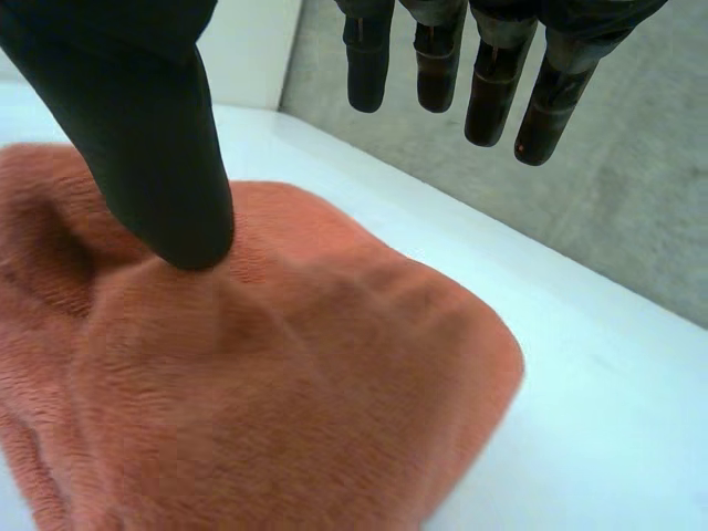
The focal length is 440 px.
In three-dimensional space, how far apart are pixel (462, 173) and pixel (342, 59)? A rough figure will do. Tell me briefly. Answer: I'd say 307 mm.
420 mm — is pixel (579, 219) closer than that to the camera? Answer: nope
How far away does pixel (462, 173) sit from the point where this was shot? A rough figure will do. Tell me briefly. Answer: About 661 mm from the camera.
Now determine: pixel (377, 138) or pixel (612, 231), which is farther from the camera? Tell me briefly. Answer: Pixel (377, 138) is the farther one.
